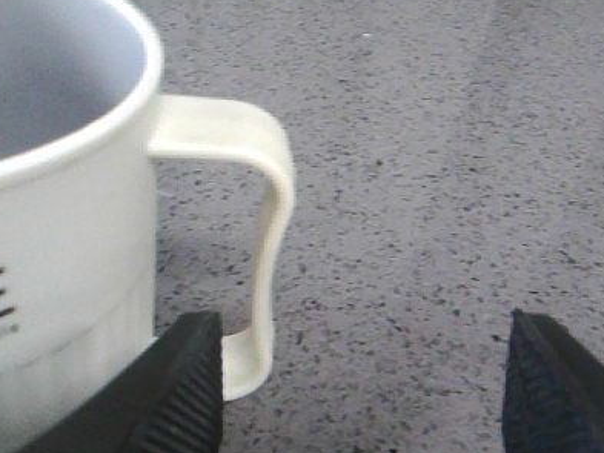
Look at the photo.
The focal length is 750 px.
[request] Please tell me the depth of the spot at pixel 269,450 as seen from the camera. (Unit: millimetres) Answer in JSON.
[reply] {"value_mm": 188}
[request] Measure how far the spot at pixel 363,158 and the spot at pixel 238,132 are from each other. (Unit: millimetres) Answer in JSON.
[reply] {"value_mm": 146}
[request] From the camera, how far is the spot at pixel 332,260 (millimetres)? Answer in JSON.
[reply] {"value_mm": 240}
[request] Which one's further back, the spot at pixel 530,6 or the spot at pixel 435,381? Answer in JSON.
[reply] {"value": "spot at pixel 530,6"}
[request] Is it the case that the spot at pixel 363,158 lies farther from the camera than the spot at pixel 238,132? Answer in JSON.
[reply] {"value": true}
